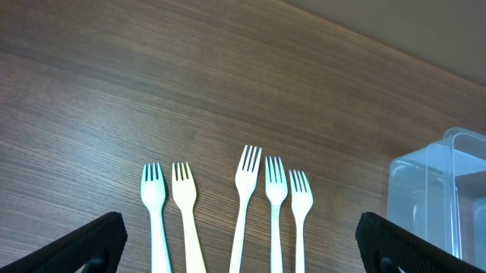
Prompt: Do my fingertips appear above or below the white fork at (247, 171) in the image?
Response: below

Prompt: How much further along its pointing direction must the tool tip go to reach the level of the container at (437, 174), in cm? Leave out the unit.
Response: 16

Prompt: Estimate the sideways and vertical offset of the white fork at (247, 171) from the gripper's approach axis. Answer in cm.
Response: right 1; down 10

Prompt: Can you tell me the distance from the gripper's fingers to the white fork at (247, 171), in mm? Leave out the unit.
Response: 212

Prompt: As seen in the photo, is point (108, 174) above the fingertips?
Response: yes

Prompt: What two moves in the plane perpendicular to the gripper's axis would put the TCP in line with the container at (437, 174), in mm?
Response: right 217; down 85

